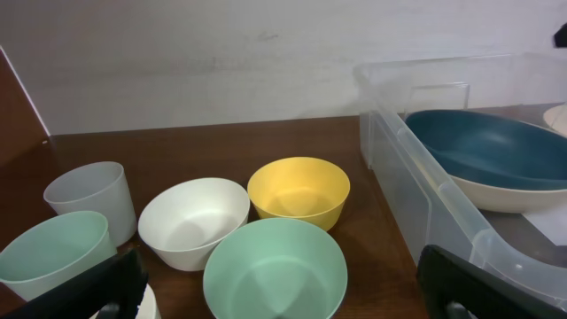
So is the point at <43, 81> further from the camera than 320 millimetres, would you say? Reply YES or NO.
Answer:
YES
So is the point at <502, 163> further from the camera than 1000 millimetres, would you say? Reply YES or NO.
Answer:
NO
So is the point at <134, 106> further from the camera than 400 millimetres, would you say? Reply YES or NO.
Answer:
YES
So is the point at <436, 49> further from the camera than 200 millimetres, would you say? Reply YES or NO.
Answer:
YES
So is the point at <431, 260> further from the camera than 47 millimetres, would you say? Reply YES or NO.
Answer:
YES
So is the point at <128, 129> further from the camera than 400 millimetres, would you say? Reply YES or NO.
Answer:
YES
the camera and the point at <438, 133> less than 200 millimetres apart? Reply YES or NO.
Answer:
NO
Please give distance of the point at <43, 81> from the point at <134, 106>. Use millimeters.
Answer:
179 millimetres
